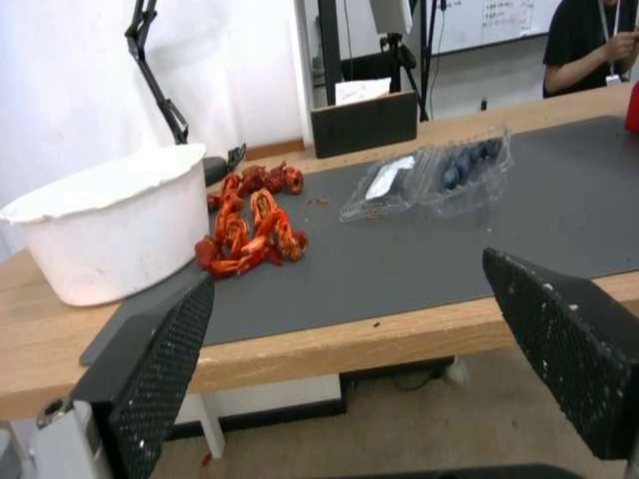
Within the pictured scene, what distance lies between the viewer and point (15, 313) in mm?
380

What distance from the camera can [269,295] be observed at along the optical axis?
321mm

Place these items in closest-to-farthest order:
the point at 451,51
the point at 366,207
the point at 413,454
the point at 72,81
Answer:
1. the point at 366,207
2. the point at 72,81
3. the point at 413,454
4. the point at 451,51

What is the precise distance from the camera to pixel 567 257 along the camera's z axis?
0.289m

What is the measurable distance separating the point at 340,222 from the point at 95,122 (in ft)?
2.458

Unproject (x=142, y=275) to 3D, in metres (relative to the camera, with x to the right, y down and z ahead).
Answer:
(-0.197, 0.027, 0.356)

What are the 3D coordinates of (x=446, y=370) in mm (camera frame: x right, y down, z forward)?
(476, 363, 1211)

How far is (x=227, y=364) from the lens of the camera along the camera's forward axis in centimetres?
26.2

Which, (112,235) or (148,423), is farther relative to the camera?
(112,235)

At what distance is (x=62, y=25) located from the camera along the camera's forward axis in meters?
0.750

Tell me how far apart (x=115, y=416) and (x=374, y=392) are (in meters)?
1.241

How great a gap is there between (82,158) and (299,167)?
1.997ft

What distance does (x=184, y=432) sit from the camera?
1160mm

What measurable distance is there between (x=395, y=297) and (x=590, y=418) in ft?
0.702

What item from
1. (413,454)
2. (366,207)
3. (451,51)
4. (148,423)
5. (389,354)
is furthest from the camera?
(451,51)

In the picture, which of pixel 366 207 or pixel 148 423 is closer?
pixel 148 423

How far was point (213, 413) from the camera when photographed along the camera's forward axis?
3.615 ft

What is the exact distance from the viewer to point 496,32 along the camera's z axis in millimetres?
2494

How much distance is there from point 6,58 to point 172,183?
2.547 ft

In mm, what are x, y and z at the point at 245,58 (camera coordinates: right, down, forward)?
(-181, -335, 783)

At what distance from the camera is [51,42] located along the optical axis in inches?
29.89

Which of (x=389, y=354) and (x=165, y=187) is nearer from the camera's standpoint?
(x=389, y=354)

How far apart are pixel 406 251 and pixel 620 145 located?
1.313ft
